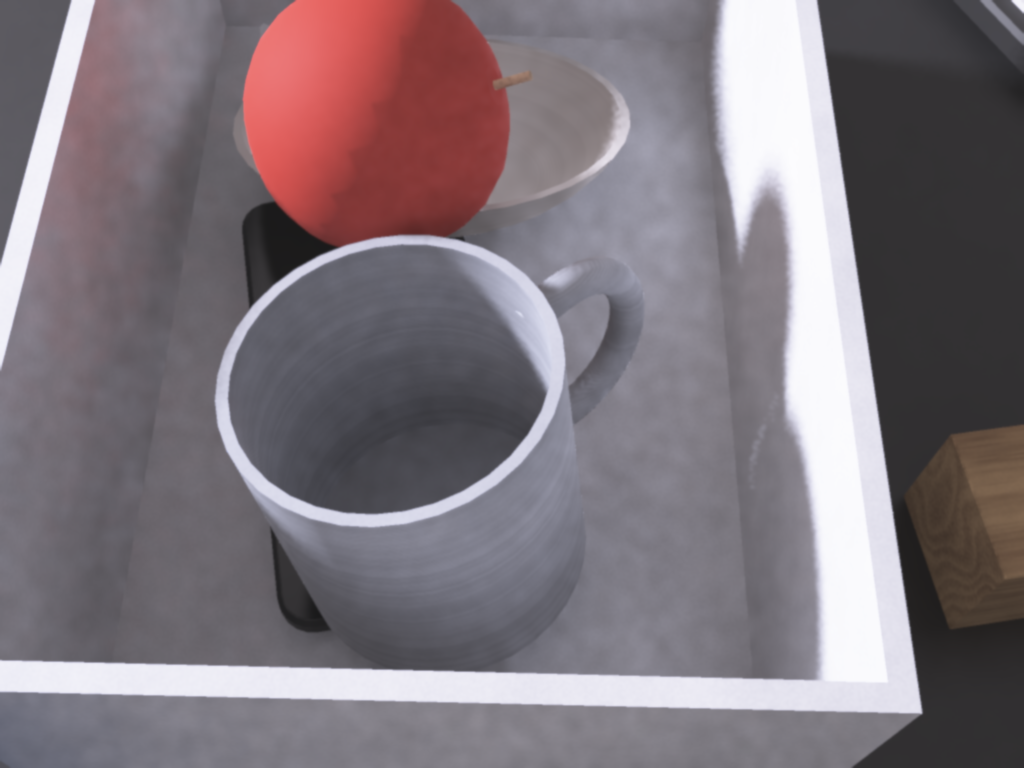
> Can you tell how far the mug near (x=417, y=424) is from the camera, in millimeters?
377
> Can you tell how far point (x=450, y=160) is from the camera, in millimeters?
304
> Can you tell how far point (x=483, y=191) is from the camera, in millimeters?
322
> Can you tell how far point (x=121, y=688) is from the camera, in millimeters?
234
